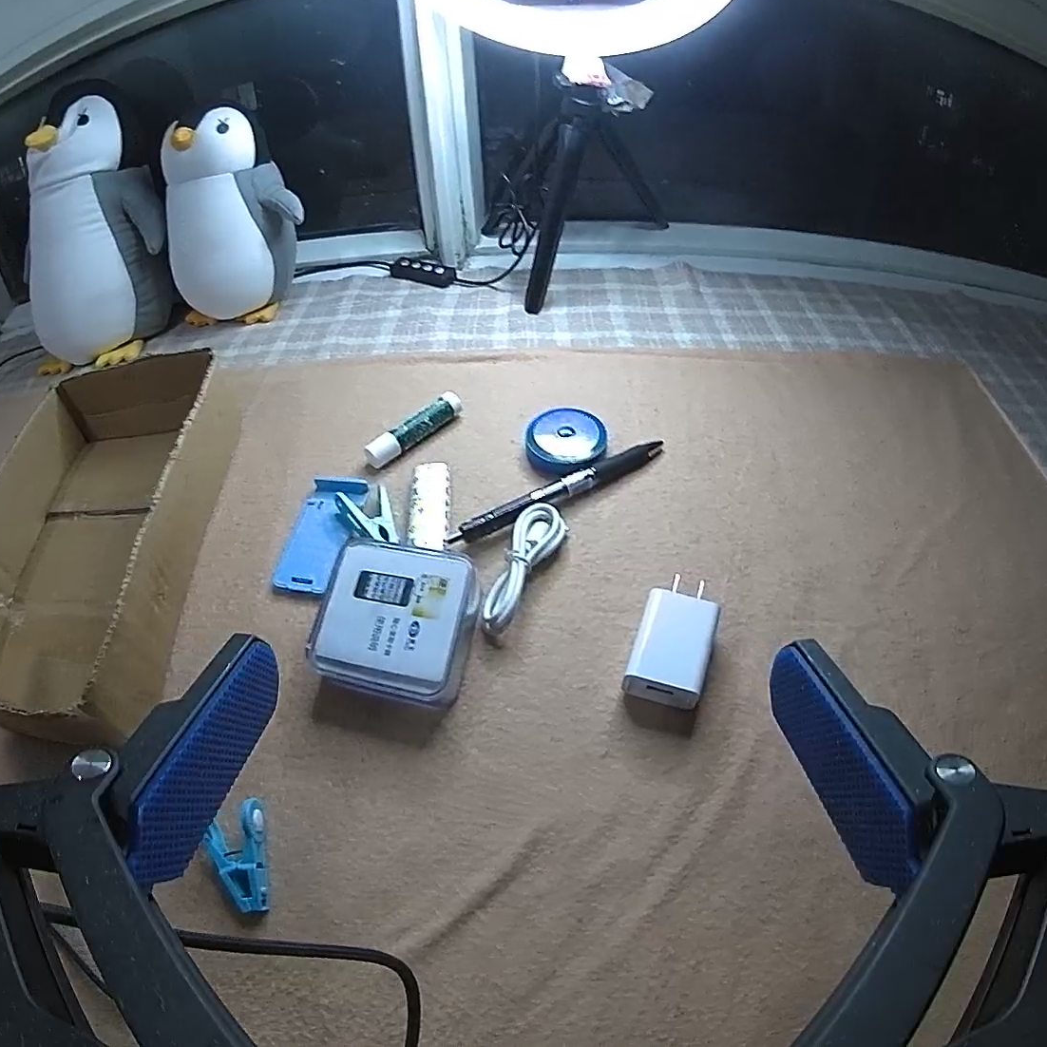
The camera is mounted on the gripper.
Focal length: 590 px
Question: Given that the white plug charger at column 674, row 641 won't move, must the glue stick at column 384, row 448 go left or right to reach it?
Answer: right

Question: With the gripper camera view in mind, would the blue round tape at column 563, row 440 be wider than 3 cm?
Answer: Yes

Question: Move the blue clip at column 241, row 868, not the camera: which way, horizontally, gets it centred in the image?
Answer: right

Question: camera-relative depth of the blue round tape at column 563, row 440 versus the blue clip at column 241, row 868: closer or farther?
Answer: farther

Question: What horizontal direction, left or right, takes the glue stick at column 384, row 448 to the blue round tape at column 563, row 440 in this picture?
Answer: right

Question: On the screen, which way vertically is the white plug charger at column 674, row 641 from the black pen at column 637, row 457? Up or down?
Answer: down

